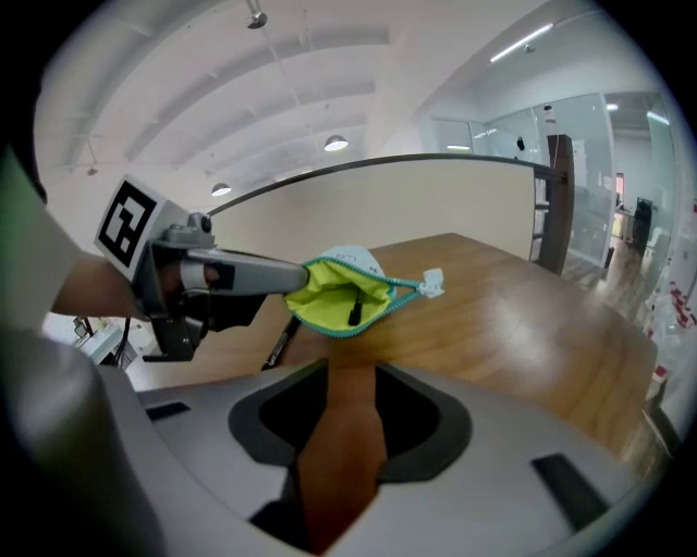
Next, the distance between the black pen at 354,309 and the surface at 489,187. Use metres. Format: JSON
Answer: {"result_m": 0.703}
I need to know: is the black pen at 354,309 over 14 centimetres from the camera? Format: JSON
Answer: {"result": true}
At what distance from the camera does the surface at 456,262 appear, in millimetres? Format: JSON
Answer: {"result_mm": 318}
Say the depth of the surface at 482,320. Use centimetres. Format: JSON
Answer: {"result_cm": 16.9}
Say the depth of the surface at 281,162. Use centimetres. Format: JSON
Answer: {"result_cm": 357.0}
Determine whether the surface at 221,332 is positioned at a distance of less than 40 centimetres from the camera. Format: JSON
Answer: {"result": true}
